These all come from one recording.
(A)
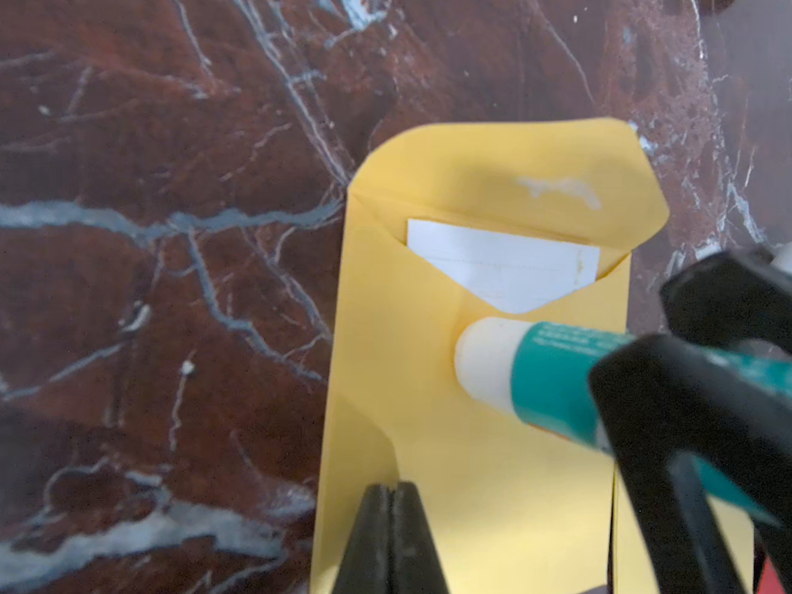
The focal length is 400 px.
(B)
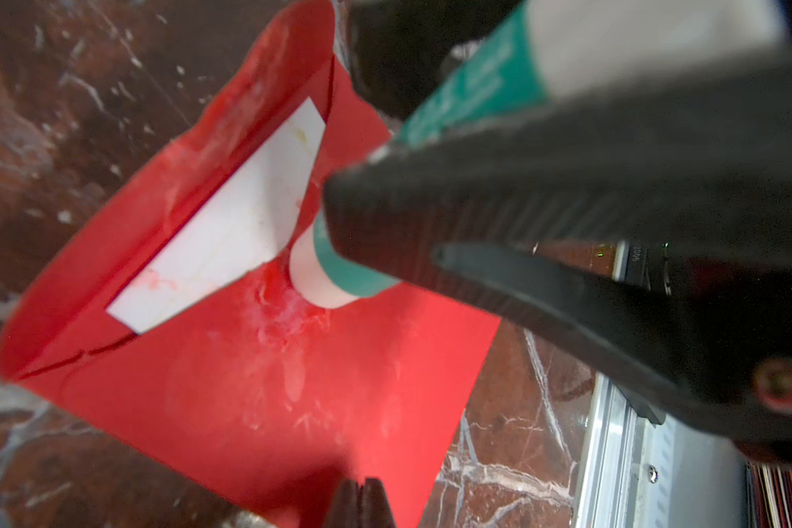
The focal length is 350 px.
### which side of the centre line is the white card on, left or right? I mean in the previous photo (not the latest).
Right.

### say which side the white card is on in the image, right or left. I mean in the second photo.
Left.

